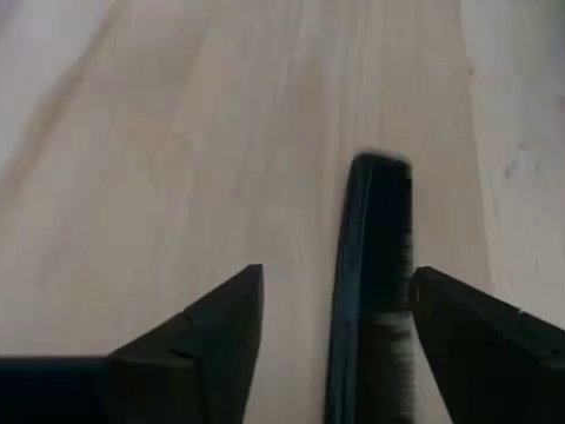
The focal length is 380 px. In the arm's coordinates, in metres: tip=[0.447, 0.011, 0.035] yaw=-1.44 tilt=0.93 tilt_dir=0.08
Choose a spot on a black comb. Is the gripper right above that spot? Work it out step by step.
Black comb: pixel (373, 259)
Going straight down, the gripper lands at: (320, 315)
Error right in the picture ≈ 0.021 m
Error up in the picture ≈ 0.020 m
Picture right, in the arm's axes = (cos(yaw), sin(yaw)) = (cos(-1.44), sin(-1.44)) = (0.130, -0.991)
Picture up, in the arm's axes = (-sin(yaw), cos(yaw)) = (0.991, 0.130)
Move = error right × picture right + error up × picture up = 0.021 × (0.130, -0.991) + 0.020 × (0.991, 0.130) = (0.023, -0.018) m
Goal = tip + move = (0.447, 0.011) + (0.023, -0.018) = (0.470, -0.007) m
Distance to move = √(0.023² + (-0.018)²) = 0.029 m
Lined up (within 0.02 m)? 0.029 ≥ 0.02, so no
